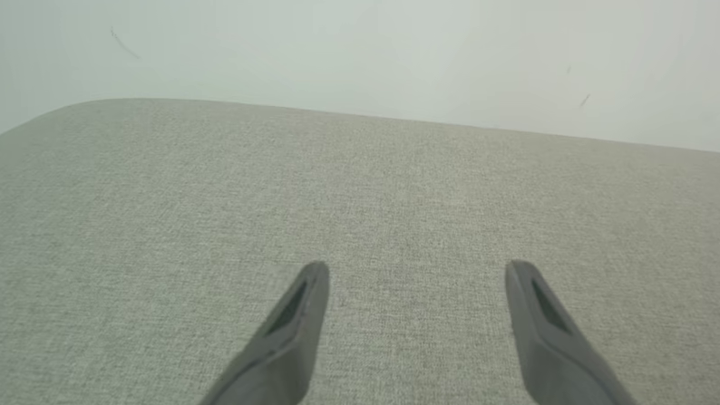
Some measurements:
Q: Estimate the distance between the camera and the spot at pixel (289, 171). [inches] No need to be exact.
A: 13
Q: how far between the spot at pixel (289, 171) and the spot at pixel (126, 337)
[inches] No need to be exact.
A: 6
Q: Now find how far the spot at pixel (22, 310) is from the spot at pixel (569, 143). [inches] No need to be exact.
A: 17
